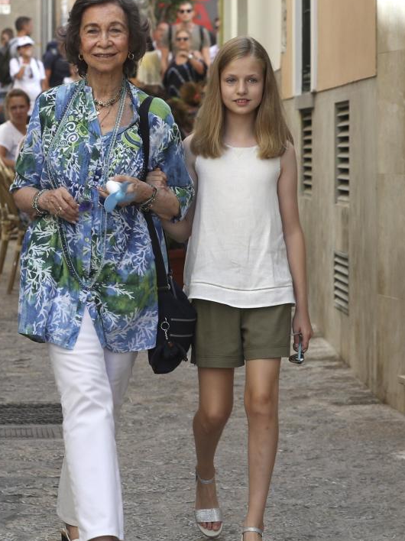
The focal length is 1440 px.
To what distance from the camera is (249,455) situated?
16.4 ft

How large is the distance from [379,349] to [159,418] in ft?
4.47

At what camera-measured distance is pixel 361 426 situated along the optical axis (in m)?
7.29

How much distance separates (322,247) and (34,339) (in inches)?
230

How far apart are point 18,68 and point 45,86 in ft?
1.74

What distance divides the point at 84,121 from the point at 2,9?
25640 mm

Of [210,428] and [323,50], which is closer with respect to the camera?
[210,428]

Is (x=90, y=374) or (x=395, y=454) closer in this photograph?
(x=90, y=374)

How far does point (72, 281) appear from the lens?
4729 mm

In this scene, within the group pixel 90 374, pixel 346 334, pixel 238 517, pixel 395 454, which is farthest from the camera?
pixel 346 334

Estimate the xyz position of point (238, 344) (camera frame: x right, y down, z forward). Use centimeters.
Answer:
(12, 26, 501)

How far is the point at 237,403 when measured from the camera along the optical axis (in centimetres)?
803

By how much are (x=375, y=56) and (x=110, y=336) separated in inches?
148

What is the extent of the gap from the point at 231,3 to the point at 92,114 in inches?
560

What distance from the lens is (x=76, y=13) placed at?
4842 millimetres

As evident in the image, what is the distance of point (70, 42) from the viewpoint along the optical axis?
4899 millimetres

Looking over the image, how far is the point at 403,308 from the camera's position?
24.8 feet

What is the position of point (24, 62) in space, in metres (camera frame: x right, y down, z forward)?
(-2.79, -3.27, 22.66)

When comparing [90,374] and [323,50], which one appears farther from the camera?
[323,50]

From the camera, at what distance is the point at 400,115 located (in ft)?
24.8

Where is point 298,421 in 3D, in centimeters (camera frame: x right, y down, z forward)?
(50, 78, 746)

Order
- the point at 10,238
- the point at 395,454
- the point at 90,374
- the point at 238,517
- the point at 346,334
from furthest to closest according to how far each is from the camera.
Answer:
the point at 10,238, the point at 346,334, the point at 395,454, the point at 238,517, the point at 90,374

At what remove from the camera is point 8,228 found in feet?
42.9
